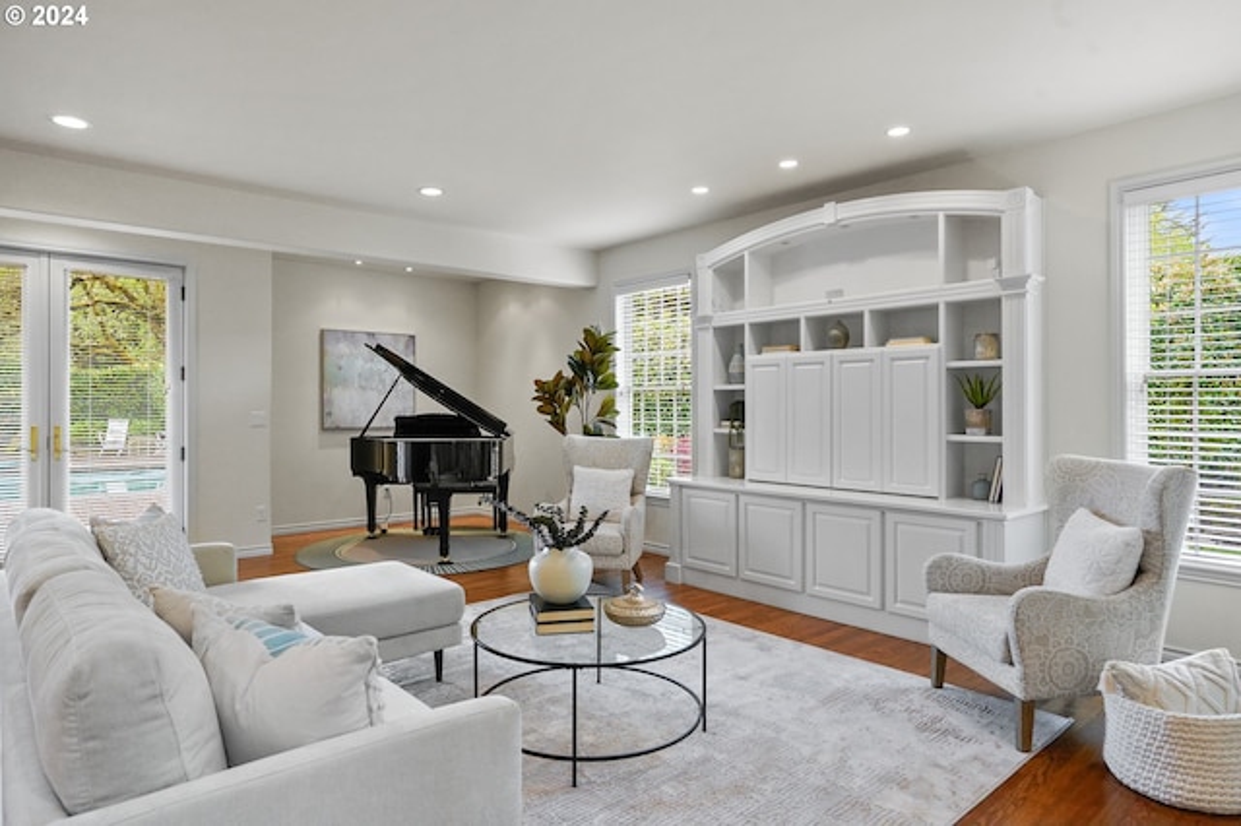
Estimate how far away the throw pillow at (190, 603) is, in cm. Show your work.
Opposite edges: (152, 602), (300, 624)
True span ≈ 35.5 cm
Span in the image = √((300 - 152)² + (624 - 602)²) = 150 px
Focal length ≈ 750 px
Depth = focal length · true span / span in the image = 750 · 35.5 / 150 = 177.5 cm
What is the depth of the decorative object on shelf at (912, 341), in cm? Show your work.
Opposite edges: (884, 343), (934, 340)
True span ≈ 30.6 cm
Span in the image = √((934 - 884)² + (343 - 340)²) = 50 px
Depth = focal length · true span / span in the image = 750 · 30.6 / 50 = 459.0 cm
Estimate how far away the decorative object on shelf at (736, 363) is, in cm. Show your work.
Opposite edges: (738, 343), (738, 383)
True span ≈ 30.3 cm
Span in the image = 383 - 343 = 40 px
Depth = focal length · true span / span in the image = 750 · 30.3 / 40 = 568.1 cm
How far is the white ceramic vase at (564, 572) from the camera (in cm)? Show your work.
Opposite edges: (528, 572), (593, 572)
True span ≈ 26.7 cm
Span in the image = 593 - 528 = 65 px
Depth = focal length · true span / span in the image = 750 · 26.7 / 65 = 308.1 cm
